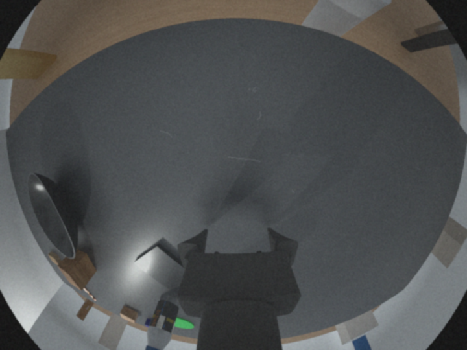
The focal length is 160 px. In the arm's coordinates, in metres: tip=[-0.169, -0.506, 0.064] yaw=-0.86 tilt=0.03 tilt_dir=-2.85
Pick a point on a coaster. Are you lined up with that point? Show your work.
Coaster: at (183, 323)
Where the gripper would land: (237, 228)
Error right in the picture ≈ -0.142 m
Error up in the picture ≈ -0.336 m
Picture right, in the arm's axes = (cos(yaw), sin(yaw)) = (cos(-0.86), sin(-0.86)) = (0.652, -0.758)
Picture up, in the arm's axes = (-sin(yaw), cos(yaw)) = (0.758, 0.652)
Move = error right × picture right + error up × picture up = -0.142 × (0.652, -0.758) + (-0.336) × (0.758, 0.652) = (-0.347, -0.111) m
Target = tip + move = (-0.169, -0.506) + (-0.347, -0.111) = (-0.516, -0.617) m
Length of the move = √((-0.347)² + (-0.111)²) = 0.364 m
Lined up (within 0.02 m)? 0.364 ≥ 0.02, so no
